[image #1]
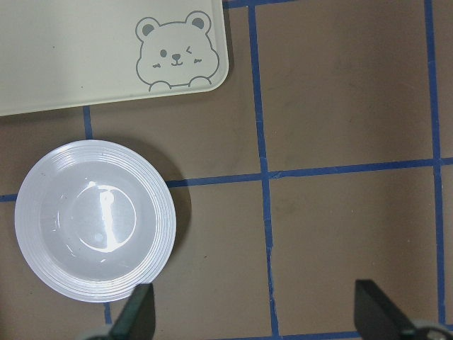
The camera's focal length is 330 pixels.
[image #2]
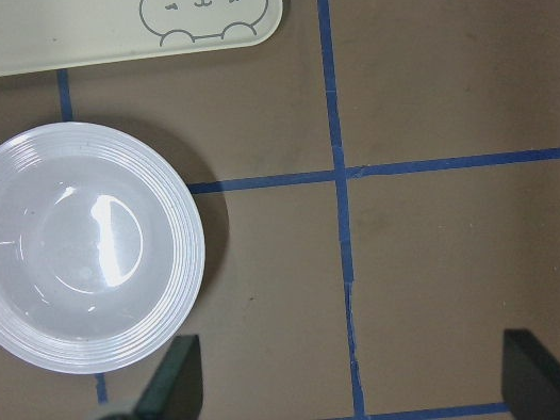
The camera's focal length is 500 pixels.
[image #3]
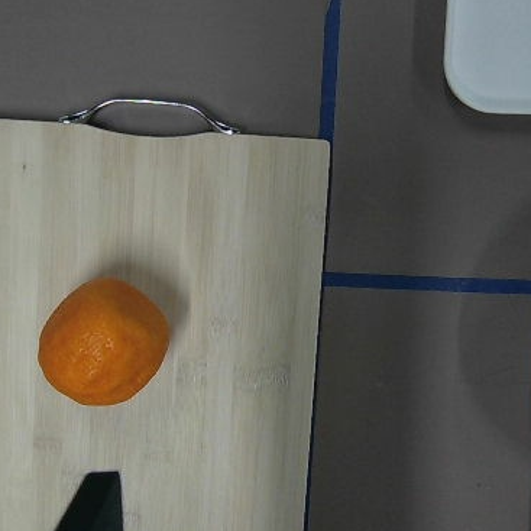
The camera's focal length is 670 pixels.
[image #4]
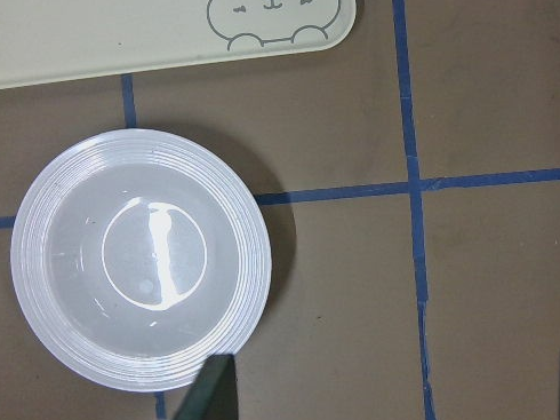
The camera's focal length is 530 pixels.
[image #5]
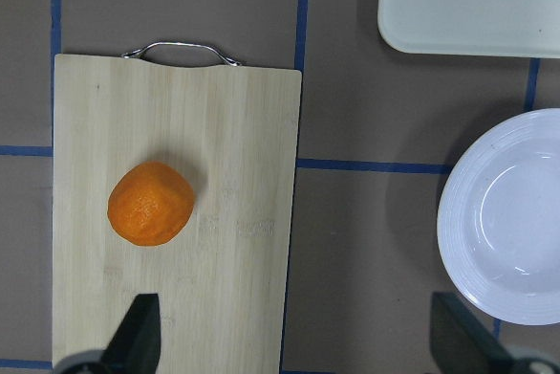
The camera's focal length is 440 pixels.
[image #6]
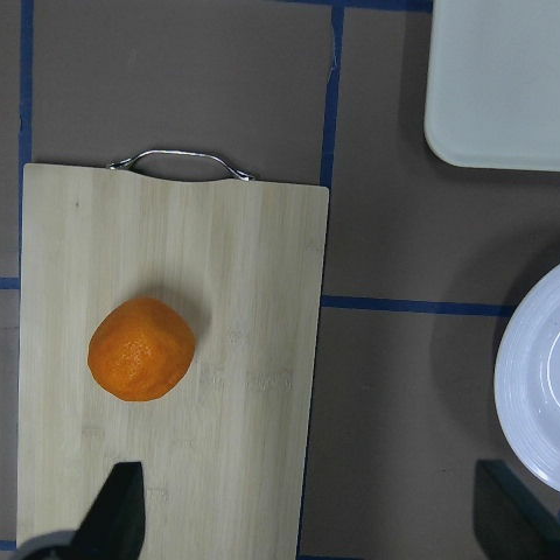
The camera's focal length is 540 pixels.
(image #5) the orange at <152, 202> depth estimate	38.6 cm
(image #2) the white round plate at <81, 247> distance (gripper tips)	38.1 cm
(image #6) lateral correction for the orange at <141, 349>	Left 9.9 cm
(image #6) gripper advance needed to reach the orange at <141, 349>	21.9 cm
